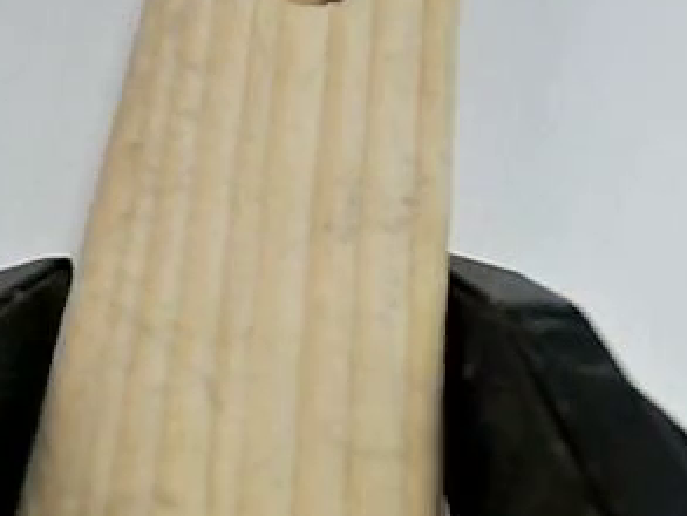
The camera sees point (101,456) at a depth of 7.1 centimeters.
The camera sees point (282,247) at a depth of 7.9 centimeters.
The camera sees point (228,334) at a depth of 7.5 centimeters.
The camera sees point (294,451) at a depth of 7.2 centimeters.
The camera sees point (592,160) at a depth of 11.7 centimeters.
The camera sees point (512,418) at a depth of 7.1 centimeters.
